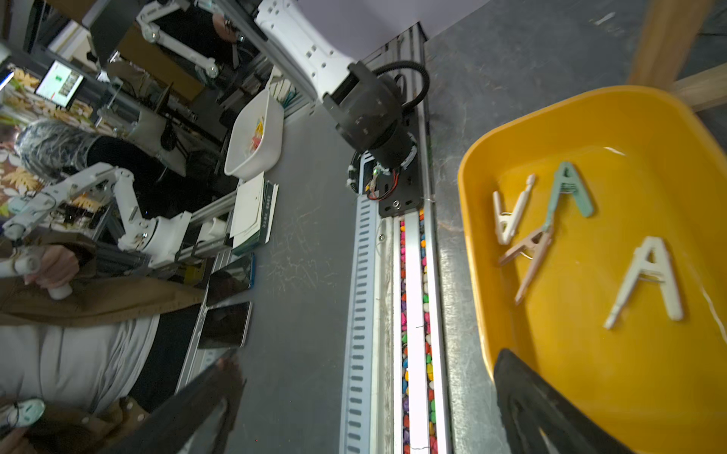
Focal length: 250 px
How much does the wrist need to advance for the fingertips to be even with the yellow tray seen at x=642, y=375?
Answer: 5.7 centimetres
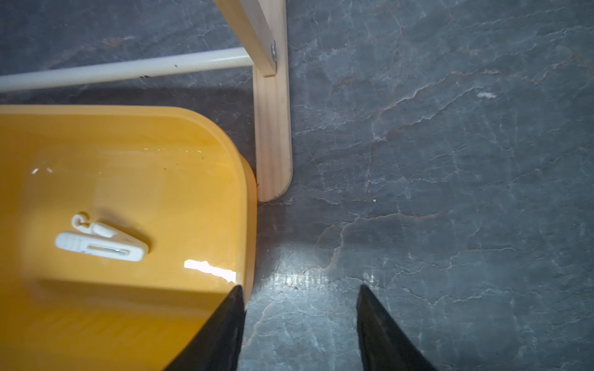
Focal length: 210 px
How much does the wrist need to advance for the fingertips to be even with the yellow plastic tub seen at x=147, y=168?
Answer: 11.4 centimetres
